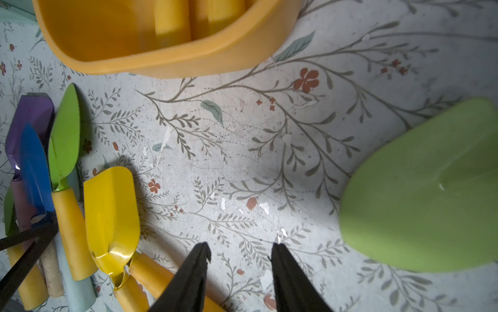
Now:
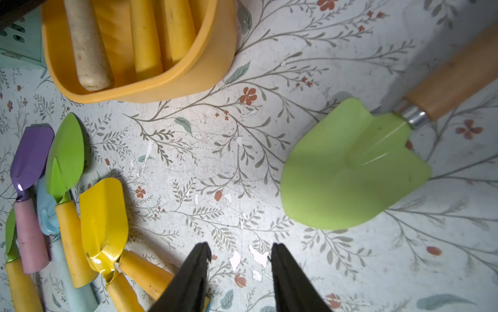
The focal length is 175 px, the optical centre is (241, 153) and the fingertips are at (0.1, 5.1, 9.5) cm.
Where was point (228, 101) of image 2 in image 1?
[276, 85]
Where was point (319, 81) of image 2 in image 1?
[420, 68]
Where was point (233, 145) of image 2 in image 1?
[278, 144]
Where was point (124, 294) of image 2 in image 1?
[135, 300]
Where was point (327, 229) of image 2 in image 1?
[398, 266]
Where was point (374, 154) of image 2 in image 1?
out of view
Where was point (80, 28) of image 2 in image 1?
out of view
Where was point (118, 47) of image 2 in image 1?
[132, 2]
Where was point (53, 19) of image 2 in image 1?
out of view
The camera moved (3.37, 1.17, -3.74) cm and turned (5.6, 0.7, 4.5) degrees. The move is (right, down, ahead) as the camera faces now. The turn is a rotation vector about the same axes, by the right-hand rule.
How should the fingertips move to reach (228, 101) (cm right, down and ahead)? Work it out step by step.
In image 1: (276, 85)
Lens distortion: small
Corrected for the turn = (276, 85) rotated by (-5.6, -0.7, -4.5) degrees = (268, 102)
Disparity in x = 268 - 228 = 40 px
Pixels from centre = 268 - 241 = 27 px
Depth = (focal length * move right - pixels from centre * move ahead) / disparity = (175 * 3.37 - 27 * (-3.74)) / 40 = (589.75 - (-100.98)) / 40 = 690.73 / 40 = 17.3 cm
Right of the camera ~ -1.3 cm
Down from the camera ~ -4.8 cm
Offset = (right, down, depth) - fingertips = (-1.3, -4.8, 17.3) - (0.1, 5.1, 9.5) = (-1.4, -9.9, 7.8) cm
Between the fingers? no
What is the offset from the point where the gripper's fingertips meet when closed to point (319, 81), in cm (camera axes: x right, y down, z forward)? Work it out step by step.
In image 1: (420, 68)
Lens distortion: small
Corrected for the turn = (420, 68) rotated by (-5.6, -0.7, -4.5) degrees = (402, 76)
Disparity in x = 402 - 319 = 83 px
Pixels from centre = 402 - 241 = 161 px
Depth = (focal length * move right - pixels from centre * move ahead) / disparity = (175 * 3.37 - 161 * (-3.74)) / 83 = (589.75 - (-602.14)) / 83 = 1191.89 / 83 = 14.4 cm
Right of the camera ~ 6.4 cm
Down from the camera ~ -5.4 cm
Offset = (right, down, depth) - fingertips = (6.4, -5.4, 14.4) - (0.1, 5.1, 9.5) = (6.3, -10.5, 4.9) cm
Between the fingers? no
